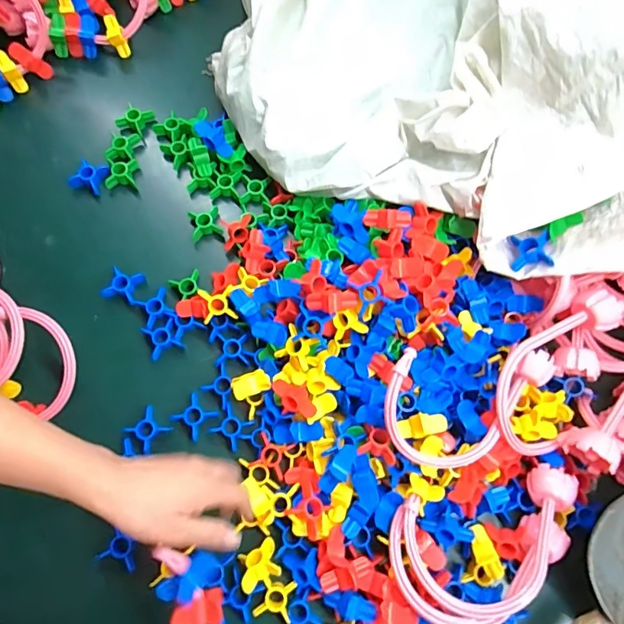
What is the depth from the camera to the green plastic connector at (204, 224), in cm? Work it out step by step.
Opposite edges: (215, 206), (222, 240)
Physical span parallel to the image plane ~ 4.7 cm
Span in the image = sqrt((222 - 215)**2 + (240 - 206)**2) = 35 px
Focal length ~ 450 px
Depth = focal length * physical span / span in the image = 450 * 4.7 / 35 = 60.4 cm
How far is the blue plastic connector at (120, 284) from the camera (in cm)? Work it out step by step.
Opposite edges: (100, 292), (137, 302)
Physical span parallel to the image plane ~ 4.9 cm
Span in the image = sqrt((137 - 100)**2 + (302 - 292)**2) = 38 px
Depth = focal length * physical span / span in the image = 450 * 4.9 / 38 = 58.0 cm
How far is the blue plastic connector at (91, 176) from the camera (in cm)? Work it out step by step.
Opposite edges: (68, 180), (100, 190)
Physical span parallel to the image plane ~ 4.6 cm
Span in the image = sqrt((100 - 68)**2 + (190 - 180)**2) = 34 px
Depth = focal length * physical span / span in the image = 450 * 4.6 / 34 = 60.9 cm
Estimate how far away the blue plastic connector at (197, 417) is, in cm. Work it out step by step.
Opposite edges: (217, 412), (192, 440)
Physical span parallel to the image plane ~ 4.4 cm
Span in the image = sqrt((217 - 192)**2 + (440 - 412)**2) = 38 px
Depth = focal length * physical span / span in the image = 450 * 4.4 / 38 = 52.1 cm
